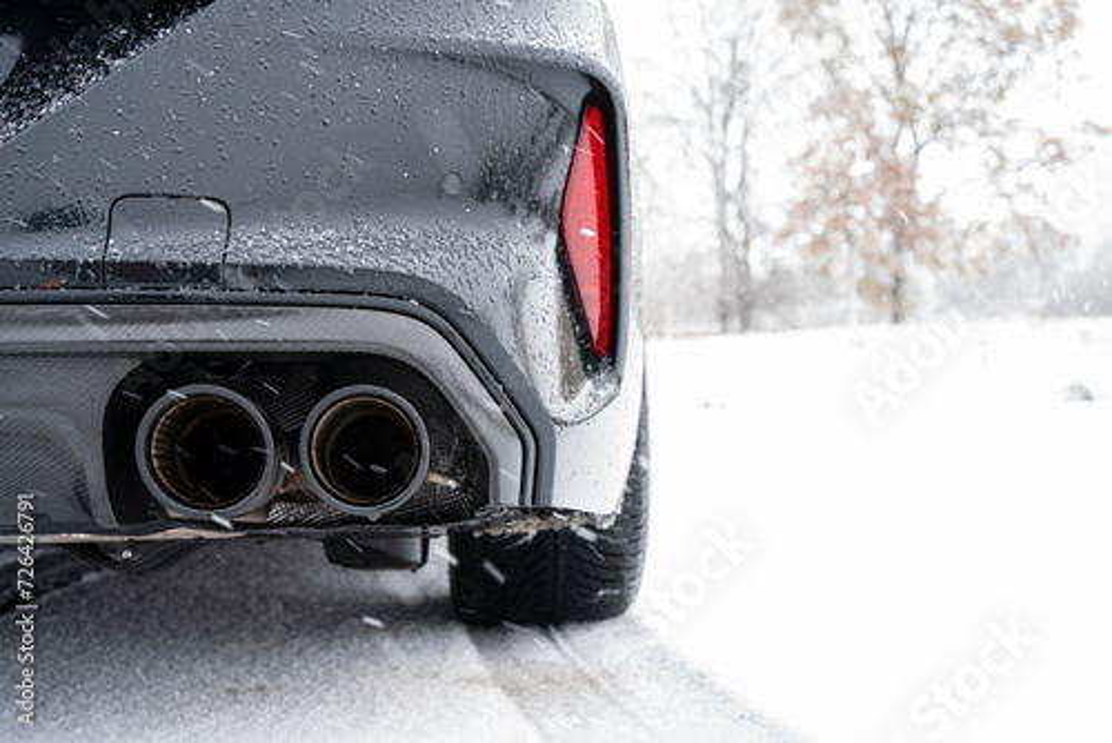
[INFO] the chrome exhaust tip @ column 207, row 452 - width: 11.0 centimetres
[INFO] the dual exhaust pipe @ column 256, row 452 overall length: 21.3 centimetres
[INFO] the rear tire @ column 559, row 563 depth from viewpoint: 138.7 centimetres
